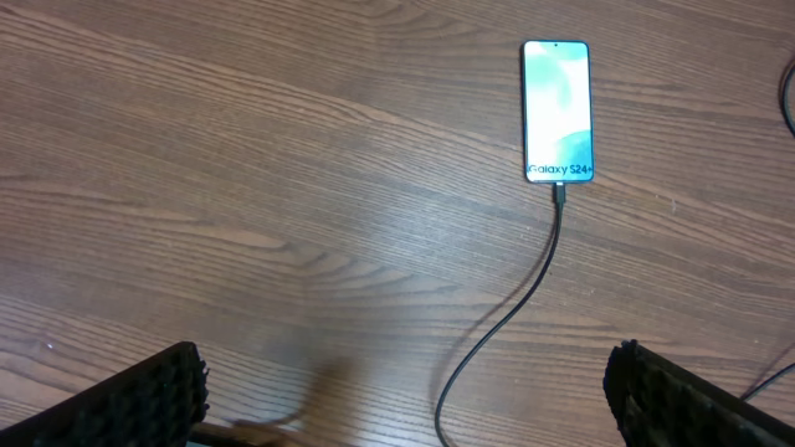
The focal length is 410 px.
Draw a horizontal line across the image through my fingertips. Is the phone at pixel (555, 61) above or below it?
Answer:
above
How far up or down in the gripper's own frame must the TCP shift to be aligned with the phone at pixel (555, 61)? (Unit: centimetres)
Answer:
up by 3.9 centimetres
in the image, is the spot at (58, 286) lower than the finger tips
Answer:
no
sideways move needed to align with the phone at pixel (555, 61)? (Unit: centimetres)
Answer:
right by 17.1 centimetres
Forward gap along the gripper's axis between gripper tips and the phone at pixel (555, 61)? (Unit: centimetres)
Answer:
40.1 centimetres
